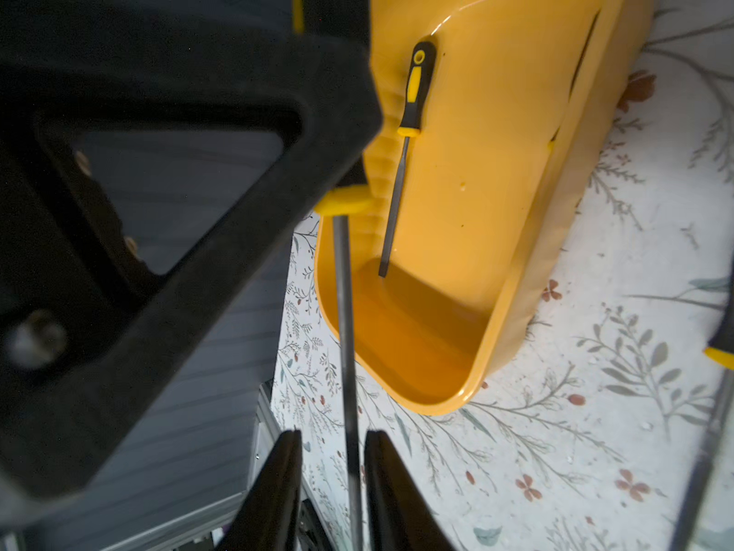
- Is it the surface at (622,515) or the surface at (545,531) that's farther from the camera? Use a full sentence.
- Measured from the camera, the farther of the surface at (622,515) and the surface at (545,531) is the surface at (545,531).
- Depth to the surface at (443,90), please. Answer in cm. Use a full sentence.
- The depth at the surface at (443,90) is 23.6 cm.
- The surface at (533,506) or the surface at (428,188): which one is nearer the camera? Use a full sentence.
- Checking the surface at (533,506) against the surface at (428,188), the one with less depth is the surface at (533,506).
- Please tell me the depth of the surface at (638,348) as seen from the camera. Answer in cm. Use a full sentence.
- The picture puts the surface at (638,348) at a depth of 16.1 cm.
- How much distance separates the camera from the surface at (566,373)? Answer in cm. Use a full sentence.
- Along the camera's viewing axis, the surface at (566,373) is 18.4 cm out.
